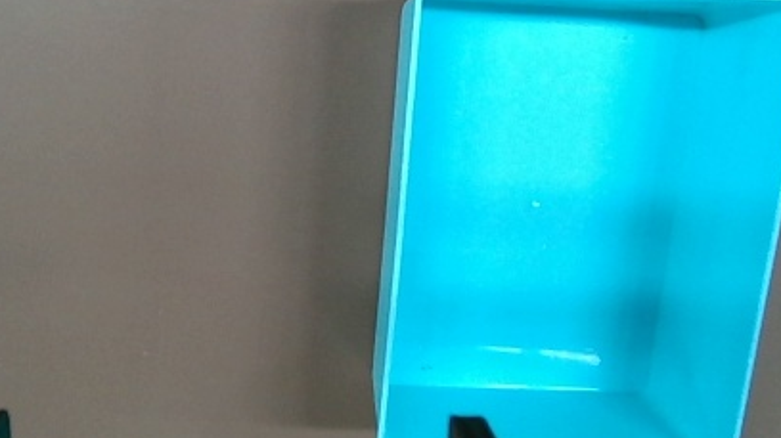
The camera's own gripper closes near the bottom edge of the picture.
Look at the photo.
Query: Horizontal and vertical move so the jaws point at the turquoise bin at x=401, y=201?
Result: 84mm right; 1mm up
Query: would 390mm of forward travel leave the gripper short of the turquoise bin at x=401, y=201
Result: no
